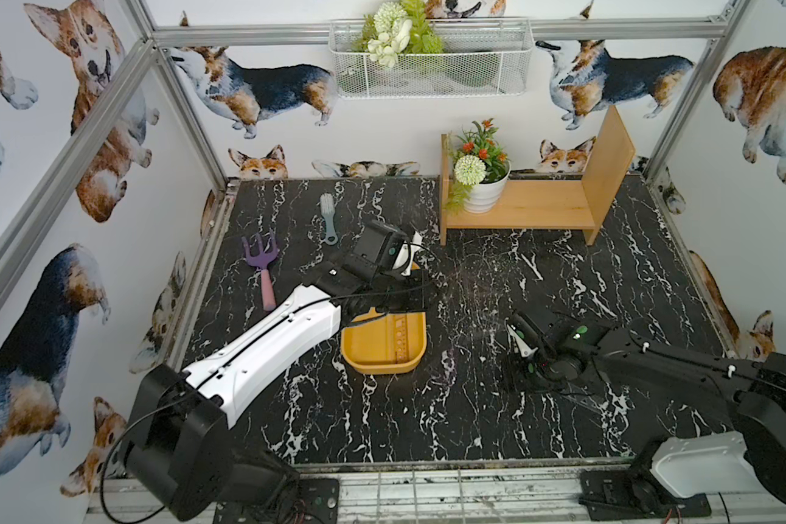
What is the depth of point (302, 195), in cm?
121.0
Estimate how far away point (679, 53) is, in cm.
101.8
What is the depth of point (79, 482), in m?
0.738
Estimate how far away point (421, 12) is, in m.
0.804
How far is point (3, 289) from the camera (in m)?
0.566
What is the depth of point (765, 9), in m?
0.877
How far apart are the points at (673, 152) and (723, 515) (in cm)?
81.0
